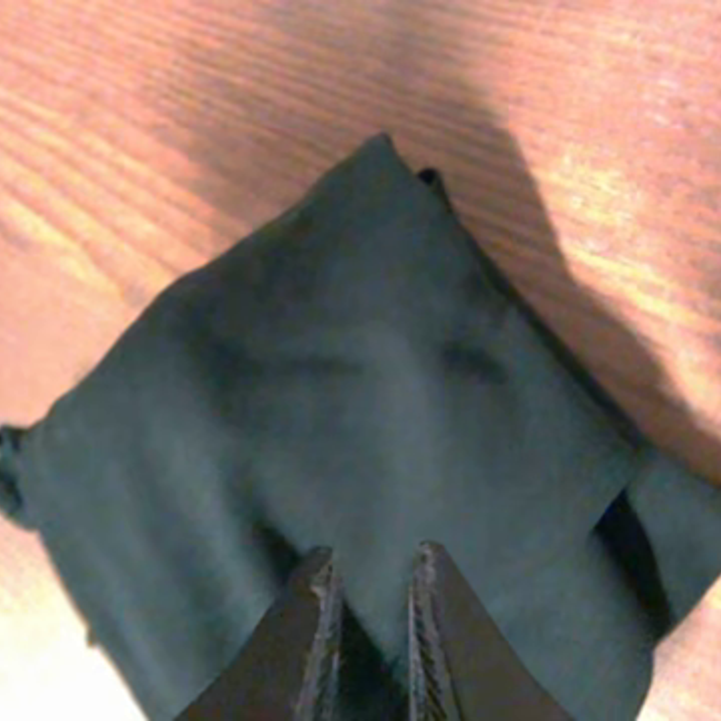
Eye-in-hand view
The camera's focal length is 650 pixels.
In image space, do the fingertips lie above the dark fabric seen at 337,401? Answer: no
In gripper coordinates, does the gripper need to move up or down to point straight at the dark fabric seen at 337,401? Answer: down
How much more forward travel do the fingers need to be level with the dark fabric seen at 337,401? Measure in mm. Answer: around 102 millimetres
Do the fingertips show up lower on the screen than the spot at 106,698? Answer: no
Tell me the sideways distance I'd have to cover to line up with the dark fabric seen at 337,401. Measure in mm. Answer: left 12 millimetres
